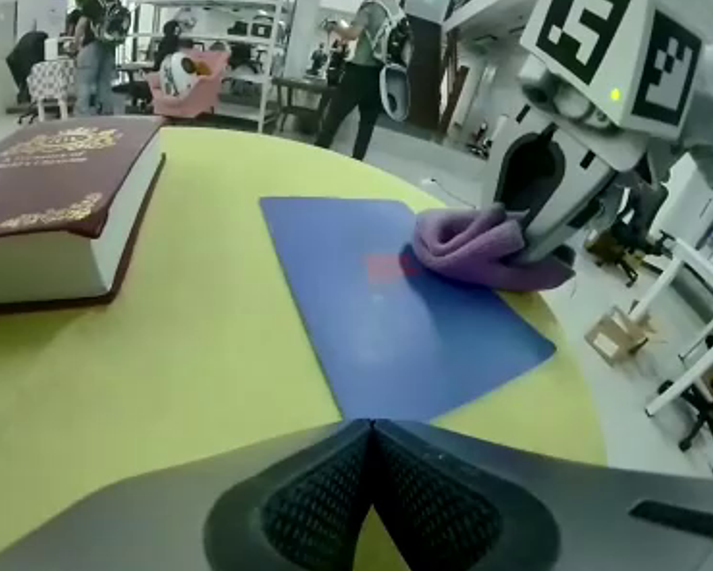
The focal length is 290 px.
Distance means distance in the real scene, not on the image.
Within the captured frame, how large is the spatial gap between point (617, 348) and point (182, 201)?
94.07 inches

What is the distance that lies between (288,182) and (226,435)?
9.86 inches

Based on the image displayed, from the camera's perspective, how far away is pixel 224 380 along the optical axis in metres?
0.118

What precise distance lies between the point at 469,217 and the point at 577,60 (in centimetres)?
12.5

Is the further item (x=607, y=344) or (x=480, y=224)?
(x=607, y=344)

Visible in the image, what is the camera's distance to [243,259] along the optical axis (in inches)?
7.09

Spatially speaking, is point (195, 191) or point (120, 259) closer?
point (120, 259)

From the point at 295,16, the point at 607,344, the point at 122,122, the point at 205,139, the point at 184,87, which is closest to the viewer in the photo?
the point at 122,122

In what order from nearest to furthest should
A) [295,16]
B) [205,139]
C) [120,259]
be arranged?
1. [120,259]
2. [205,139]
3. [295,16]

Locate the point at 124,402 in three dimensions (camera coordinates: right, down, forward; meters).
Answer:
(-0.094, 0.047, 0.097)

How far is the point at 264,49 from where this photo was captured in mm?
2925

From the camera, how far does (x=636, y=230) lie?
2491mm

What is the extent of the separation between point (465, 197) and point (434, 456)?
143.34 inches

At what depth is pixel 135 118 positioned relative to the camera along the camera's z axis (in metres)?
0.224

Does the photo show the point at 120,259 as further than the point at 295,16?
No

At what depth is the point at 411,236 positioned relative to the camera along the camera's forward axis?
0.845 ft

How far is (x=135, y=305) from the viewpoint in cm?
13.2

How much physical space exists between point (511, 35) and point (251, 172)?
5.768 meters

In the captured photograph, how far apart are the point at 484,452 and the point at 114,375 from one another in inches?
5.67

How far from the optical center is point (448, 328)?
0.175 meters

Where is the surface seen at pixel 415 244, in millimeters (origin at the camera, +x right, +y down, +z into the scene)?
(45, -32, 219)

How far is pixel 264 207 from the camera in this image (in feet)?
0.777

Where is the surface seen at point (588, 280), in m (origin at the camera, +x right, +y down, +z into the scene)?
(2.353, -0.040, 2.460)
